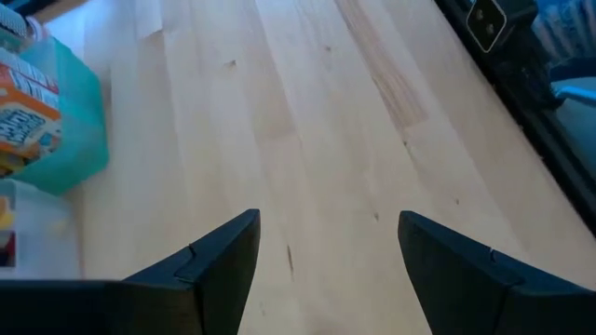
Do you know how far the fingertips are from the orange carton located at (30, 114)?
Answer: About 383 millimetres.
